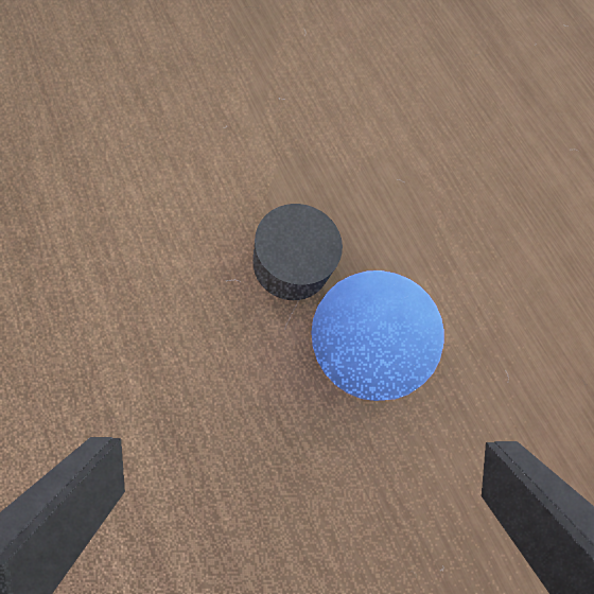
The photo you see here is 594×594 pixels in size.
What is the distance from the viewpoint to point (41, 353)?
196 millimetres

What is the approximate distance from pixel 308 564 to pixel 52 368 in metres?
0.167

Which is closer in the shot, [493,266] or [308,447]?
[308,447]

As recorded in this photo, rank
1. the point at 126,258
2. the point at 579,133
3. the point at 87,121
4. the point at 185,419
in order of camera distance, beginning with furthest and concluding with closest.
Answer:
the point at 579,133
the point at 87,121
the point at 126,258
the point at 185,419

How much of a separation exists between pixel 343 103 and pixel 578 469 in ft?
0.952

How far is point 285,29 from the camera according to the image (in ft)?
0.958

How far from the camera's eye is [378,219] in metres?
0.253

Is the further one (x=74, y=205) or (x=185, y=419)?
(x=74, y=205)

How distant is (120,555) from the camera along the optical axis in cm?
17.5

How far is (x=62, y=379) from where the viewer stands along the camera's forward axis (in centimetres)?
19.4

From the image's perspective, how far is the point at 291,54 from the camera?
0.285m

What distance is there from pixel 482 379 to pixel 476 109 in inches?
8.50

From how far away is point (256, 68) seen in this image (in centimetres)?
27.6

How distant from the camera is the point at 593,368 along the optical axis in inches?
9.60

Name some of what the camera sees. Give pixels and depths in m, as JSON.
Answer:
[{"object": "ball", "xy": [378, 335], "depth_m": 0.159}, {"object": "cap", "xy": [296, 250], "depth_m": 0.203}]

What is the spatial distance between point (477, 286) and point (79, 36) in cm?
32.9

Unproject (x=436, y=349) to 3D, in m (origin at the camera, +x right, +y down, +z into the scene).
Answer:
(0.064, 0.024, 0.168)

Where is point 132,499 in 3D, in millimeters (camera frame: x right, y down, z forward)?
(-82, 100, 183)
